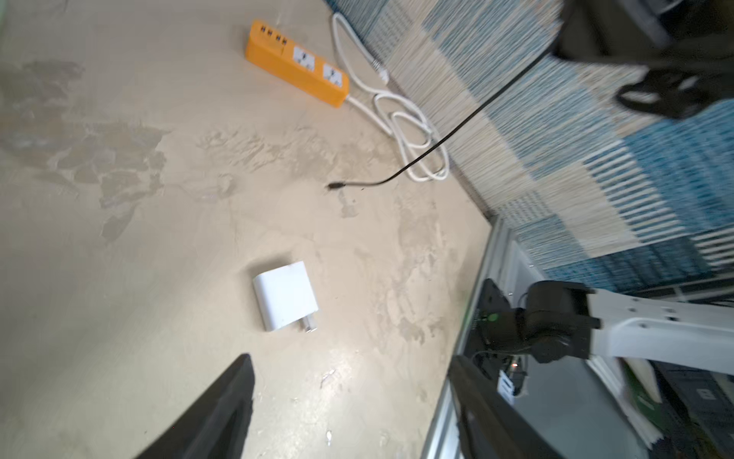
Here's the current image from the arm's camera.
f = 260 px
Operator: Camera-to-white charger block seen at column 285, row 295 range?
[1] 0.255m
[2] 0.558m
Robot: 1
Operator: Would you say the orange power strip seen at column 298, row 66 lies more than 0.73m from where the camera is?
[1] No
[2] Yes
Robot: 1
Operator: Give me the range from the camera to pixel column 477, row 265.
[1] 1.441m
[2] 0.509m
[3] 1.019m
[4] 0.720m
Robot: 2
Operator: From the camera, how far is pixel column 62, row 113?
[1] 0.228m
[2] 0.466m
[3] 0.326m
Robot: 1
